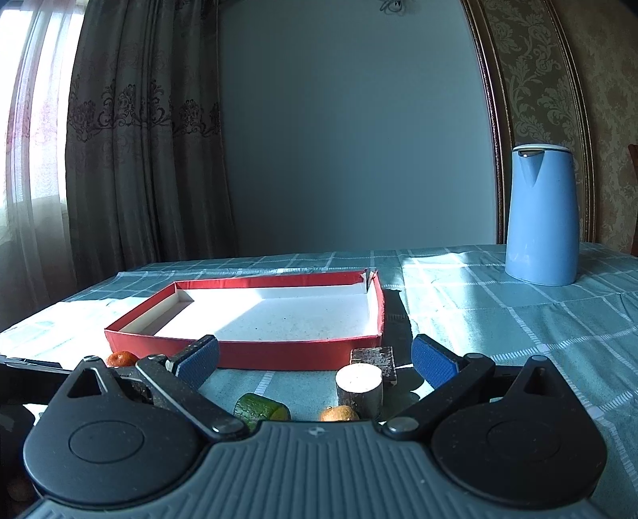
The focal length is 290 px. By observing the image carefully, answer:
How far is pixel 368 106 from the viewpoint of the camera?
110.3 cm

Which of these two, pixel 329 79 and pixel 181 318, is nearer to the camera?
pixel 181 318

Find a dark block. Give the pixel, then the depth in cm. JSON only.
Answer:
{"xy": [373, 359], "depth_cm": 22.2}

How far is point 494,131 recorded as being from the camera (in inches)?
31.79

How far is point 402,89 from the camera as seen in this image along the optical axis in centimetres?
102.2

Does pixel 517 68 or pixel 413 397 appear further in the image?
pixel 517 68

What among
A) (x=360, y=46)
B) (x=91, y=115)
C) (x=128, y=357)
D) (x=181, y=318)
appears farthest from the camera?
(x=360, y=46)

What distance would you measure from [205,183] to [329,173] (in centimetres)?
59.2

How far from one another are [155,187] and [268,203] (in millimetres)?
541

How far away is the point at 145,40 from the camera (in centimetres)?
84.1

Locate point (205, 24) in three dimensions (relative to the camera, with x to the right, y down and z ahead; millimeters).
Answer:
(-615, -1348, 1173)

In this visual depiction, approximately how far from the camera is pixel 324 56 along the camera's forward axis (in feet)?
3.64

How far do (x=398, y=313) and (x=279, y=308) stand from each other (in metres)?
0.16

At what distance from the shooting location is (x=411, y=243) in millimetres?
1181

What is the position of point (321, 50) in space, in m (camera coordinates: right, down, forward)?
(0.026, -0.978, 1.107)

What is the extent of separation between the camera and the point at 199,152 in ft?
4.18

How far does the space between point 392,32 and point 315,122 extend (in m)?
0.55

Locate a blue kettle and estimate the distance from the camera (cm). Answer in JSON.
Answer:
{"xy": [542, 216], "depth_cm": 36.9}

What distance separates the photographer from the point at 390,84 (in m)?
1.04
